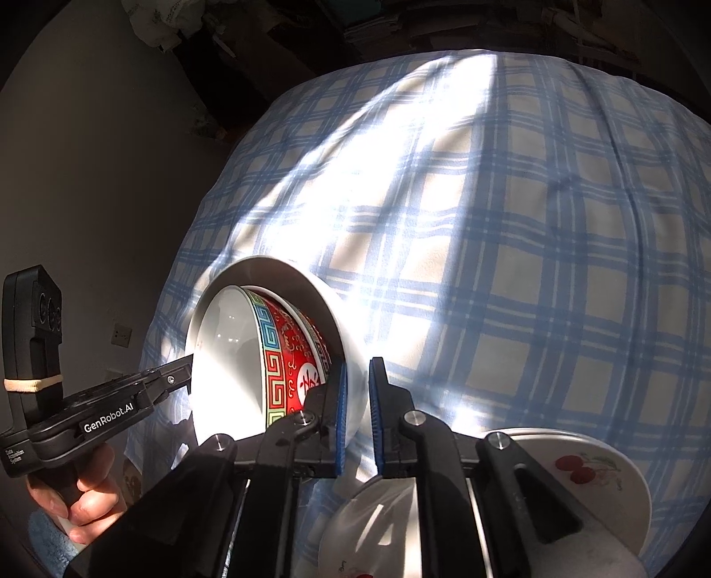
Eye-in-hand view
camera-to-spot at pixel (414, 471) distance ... 7 cm
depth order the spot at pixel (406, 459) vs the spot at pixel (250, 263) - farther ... the spot at pixel (250, 263)
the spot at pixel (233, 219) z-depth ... 28 cm
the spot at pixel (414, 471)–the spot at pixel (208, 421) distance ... 15 cm
